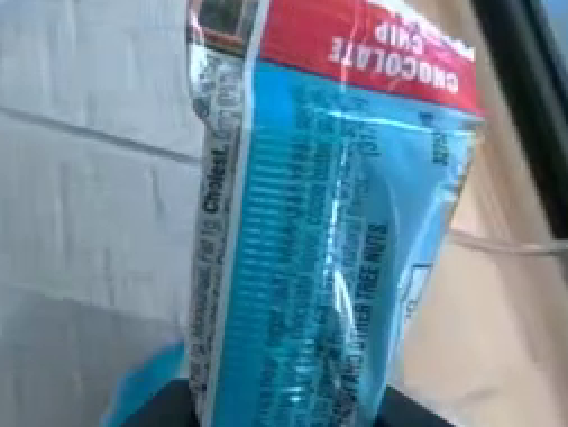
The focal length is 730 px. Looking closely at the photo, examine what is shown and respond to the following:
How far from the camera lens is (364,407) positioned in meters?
0.083

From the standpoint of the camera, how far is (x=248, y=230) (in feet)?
0.251

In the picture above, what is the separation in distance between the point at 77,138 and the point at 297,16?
0.191 m

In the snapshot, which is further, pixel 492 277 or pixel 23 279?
pixel 492 277

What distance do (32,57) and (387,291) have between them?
217mm

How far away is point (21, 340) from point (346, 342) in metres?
0.164

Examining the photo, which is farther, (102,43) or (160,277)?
(102,43)

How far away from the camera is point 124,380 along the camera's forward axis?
8.56 inches

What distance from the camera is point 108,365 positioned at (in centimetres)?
22.4

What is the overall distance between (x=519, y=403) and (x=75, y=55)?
0.691 feet

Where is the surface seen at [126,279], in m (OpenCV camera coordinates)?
(-0.053, 0.022, 0.239)

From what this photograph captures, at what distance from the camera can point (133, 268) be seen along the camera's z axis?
24.1 cm

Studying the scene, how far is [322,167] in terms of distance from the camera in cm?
7.7

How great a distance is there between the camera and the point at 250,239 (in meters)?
0.077

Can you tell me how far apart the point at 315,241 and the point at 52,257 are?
0.173m

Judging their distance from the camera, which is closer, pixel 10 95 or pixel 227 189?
pixel 227 189

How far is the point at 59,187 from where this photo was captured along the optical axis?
0.798 ft

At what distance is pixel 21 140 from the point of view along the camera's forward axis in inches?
9.65

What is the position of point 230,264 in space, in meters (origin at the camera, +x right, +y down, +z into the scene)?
(-0.006, 0.005, 0.077)

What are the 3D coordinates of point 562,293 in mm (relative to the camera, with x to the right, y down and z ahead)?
(112, 33, 309)

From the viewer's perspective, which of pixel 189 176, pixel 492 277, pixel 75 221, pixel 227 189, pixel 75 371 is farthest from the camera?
pixel 492 277

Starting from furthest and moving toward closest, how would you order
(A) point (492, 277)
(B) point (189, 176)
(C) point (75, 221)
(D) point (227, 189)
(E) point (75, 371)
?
1. (A) point (492, 277)
2. (B) point (189, 176)
3. (C) point (75, 221)
4. (E) point (75, 371)
5. (D) point (227, 189)

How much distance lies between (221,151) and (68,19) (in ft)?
0.724
